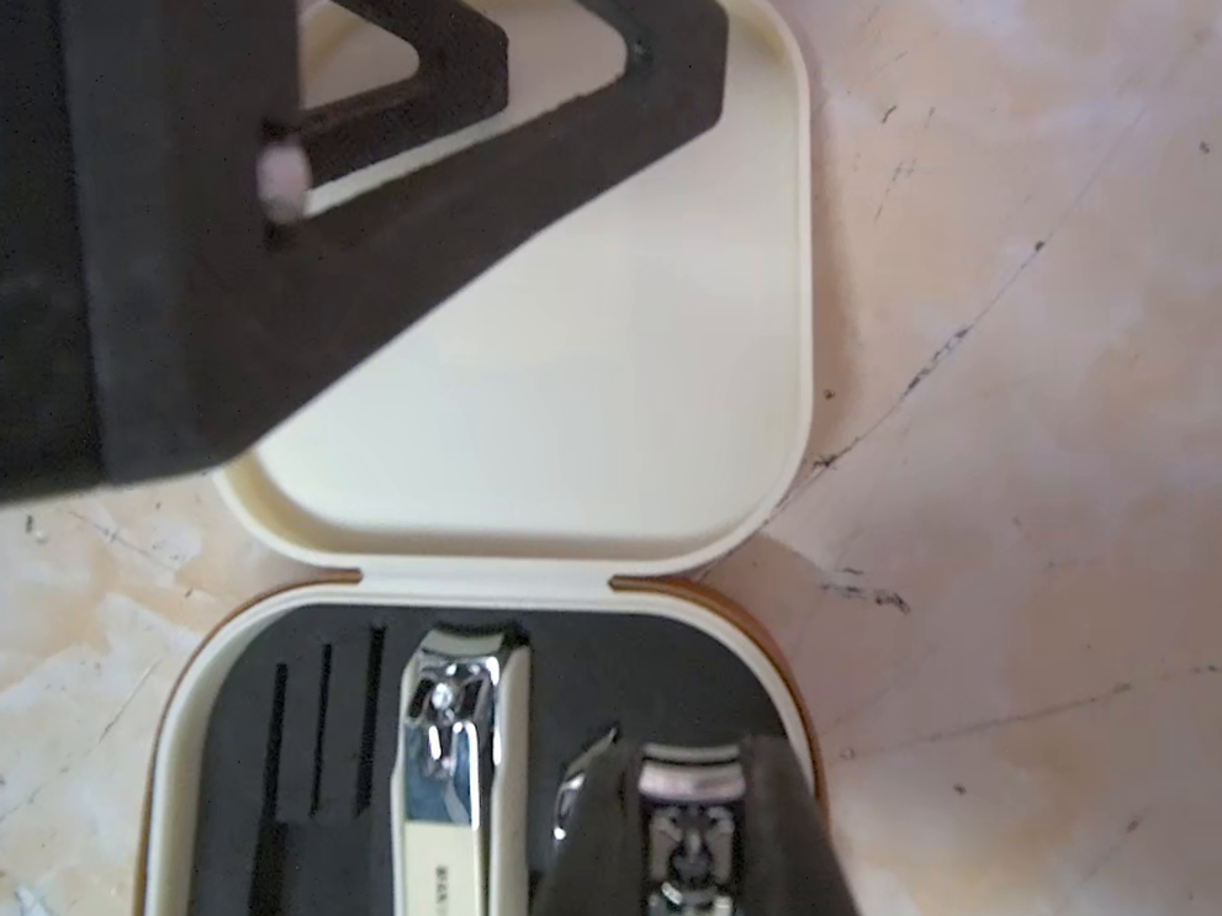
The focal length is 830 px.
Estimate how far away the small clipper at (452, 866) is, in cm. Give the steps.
Physical span ≈ 2.0 cm
Edge pixels: (396, 866), (527, 866)
Span in the image = 527 - 396 = 131 px
Depth = focal length × physical span / span in the image = 830 × 2.0 / 131 = 12.7 cm
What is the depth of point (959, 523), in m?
0.150
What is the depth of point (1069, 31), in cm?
16.3
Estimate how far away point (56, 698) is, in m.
0.157
